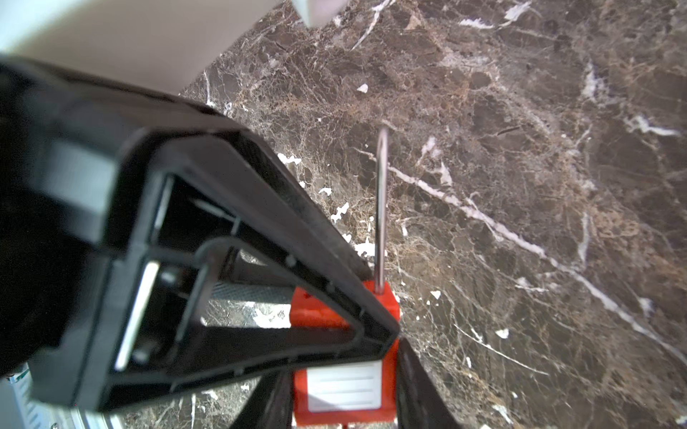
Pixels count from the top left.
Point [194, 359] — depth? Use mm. I'd estimate 64 millimetres.
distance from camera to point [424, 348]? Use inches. Estimated at 7.6 inches.
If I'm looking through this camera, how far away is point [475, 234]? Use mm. Approximately 195 millimetres.
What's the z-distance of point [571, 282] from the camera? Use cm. Point [571, 282] sits about 17.4 centimetres away.
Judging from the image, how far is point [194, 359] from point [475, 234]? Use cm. Just about 19.8 centimetres.
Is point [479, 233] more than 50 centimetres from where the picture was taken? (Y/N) N
